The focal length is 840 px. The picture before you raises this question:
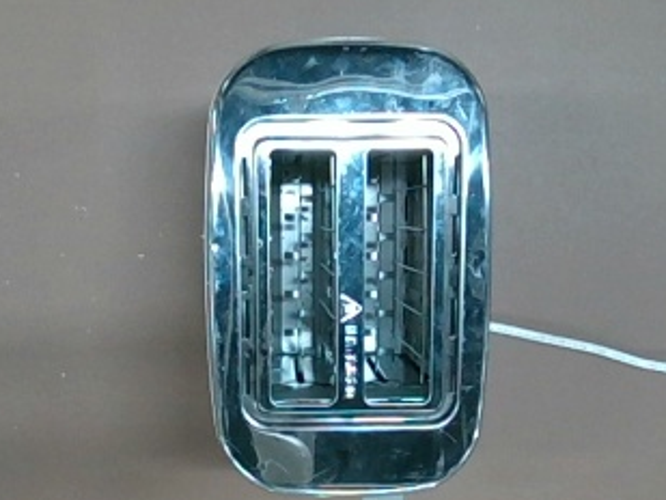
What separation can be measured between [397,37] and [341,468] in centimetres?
32.9

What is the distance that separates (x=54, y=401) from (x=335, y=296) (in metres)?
0.288

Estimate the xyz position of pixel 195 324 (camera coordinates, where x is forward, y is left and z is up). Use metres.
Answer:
(0.630, 0.106, -0.057)

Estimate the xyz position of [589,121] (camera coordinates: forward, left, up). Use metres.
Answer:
(0.645, -0.190, 0.094)

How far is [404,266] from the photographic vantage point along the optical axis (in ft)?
1.577

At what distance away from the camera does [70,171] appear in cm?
61.8

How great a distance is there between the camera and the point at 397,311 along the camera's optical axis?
48.6 cm

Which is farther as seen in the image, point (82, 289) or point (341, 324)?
point (82, 289)

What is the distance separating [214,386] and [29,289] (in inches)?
9.43

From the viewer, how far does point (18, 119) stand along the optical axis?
0.614 m

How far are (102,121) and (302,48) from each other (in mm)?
230

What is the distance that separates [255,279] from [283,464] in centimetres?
10.4

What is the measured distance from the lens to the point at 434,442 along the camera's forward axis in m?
0.462

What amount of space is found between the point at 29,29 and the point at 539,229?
0.407 meters

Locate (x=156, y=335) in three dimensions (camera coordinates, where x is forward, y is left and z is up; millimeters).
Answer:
(628, 135, -65)

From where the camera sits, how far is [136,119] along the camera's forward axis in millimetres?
621

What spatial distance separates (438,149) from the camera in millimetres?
454

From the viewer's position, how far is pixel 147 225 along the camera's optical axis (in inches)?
24.58

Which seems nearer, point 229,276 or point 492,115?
point 229,276

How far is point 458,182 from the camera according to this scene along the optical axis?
1.499 ft

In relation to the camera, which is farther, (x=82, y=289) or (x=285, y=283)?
(x=82, y=289)
